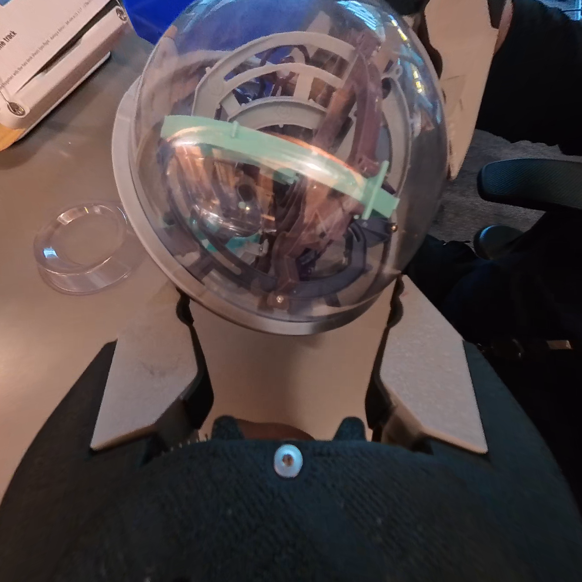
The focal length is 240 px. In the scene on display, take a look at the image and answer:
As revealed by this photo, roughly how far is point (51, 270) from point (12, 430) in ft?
0.455

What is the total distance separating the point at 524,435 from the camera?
58 mm

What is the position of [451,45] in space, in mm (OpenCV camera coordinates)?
(78, -119, 118)

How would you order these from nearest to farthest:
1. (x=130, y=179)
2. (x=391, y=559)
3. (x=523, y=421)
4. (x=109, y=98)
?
(x=391, y=559)
(x=523, y=421)
(x=130, y=179)
(x=109, y=98)

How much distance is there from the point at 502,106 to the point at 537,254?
162mm

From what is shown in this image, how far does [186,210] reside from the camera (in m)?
0.079

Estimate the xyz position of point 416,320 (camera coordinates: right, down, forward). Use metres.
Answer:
(0.047, 0.011, 0.092)

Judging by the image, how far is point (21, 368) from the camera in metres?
0.216

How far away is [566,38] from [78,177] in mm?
496

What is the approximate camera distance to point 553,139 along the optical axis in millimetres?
281

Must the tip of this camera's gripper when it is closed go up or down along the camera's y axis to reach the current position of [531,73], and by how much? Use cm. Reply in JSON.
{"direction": "up", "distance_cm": 18.7}

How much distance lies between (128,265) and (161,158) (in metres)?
0.215

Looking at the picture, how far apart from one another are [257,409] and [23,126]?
392 mm

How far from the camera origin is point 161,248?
84mm

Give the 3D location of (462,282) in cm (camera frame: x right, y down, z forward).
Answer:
(24.6, -1.3, 35.2)

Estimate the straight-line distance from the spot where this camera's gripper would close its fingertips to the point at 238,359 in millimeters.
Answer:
110

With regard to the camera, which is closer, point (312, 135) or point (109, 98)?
point (312, 135)

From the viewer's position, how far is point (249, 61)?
7.8cm

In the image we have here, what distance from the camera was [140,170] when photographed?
3.19 inches

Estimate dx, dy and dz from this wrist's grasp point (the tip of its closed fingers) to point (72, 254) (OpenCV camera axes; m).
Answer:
(-0.226, -0.023, 0.101)

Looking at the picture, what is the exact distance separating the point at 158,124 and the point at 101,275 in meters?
0.226

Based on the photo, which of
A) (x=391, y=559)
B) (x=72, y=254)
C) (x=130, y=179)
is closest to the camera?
(x=391, y=559)

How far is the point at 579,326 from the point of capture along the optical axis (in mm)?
210

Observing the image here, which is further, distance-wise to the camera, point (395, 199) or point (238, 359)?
point (238, 359)

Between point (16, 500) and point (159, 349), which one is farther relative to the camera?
point (159, 349)

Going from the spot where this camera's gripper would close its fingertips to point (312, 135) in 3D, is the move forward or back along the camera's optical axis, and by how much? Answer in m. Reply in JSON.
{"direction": "back", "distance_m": 0.074}

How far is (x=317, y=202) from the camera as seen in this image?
76mm
